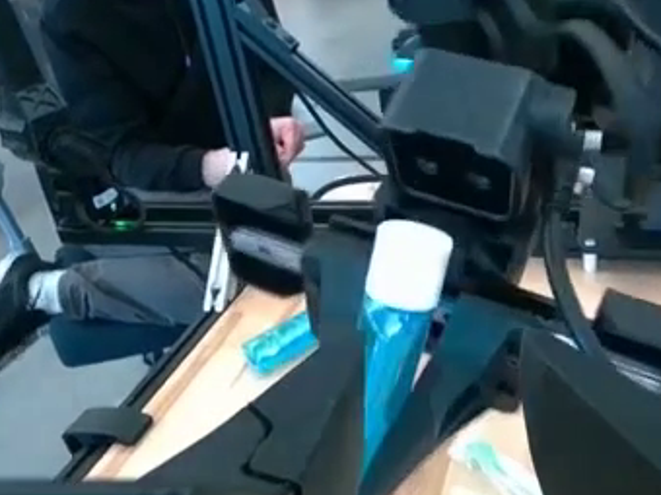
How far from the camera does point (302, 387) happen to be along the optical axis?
0.08 meters

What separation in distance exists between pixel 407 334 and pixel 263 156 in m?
0.45

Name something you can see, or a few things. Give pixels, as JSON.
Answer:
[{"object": "person", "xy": [150, 12]}]

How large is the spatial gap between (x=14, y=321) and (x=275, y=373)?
936mm

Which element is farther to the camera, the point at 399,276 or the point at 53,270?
the point at 53,270

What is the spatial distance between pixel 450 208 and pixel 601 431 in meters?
0.15

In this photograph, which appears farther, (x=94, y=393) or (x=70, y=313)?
(x=94, y=393)

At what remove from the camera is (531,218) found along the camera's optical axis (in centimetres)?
21.3

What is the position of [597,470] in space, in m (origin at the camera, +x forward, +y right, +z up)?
(0.072, 0.032, -0.027)

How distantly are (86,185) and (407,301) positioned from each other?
0.63 metres

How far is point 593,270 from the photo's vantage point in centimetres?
51.1

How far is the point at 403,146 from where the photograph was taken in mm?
199

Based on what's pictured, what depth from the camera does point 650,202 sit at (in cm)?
49.8

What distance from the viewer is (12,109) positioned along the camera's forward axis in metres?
0.68

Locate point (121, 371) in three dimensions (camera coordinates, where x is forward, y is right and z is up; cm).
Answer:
(172.5, -54.9, -33.1)

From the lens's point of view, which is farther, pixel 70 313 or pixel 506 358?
pixel 70 313

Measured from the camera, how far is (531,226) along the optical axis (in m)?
0.22

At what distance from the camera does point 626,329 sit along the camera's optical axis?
19.2 cm
